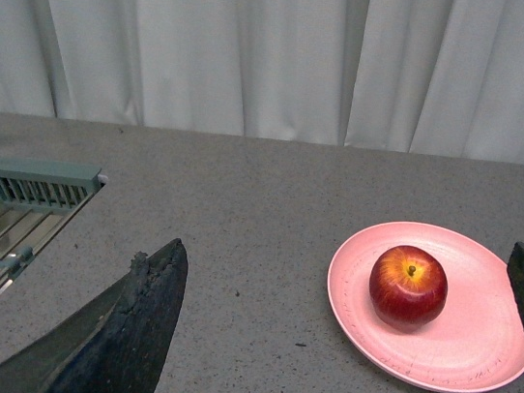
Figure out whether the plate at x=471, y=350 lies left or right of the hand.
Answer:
That's right.
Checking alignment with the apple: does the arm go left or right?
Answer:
From what I can see, right.
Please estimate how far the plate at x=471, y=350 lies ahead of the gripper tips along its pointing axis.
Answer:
Around 6.9 in to go.
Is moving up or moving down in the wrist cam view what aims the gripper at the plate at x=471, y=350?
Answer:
Move down in the image.
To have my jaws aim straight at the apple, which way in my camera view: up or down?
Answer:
Down in the wrist-cam view.
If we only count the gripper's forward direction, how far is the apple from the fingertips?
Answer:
Estimated 8.0 in.
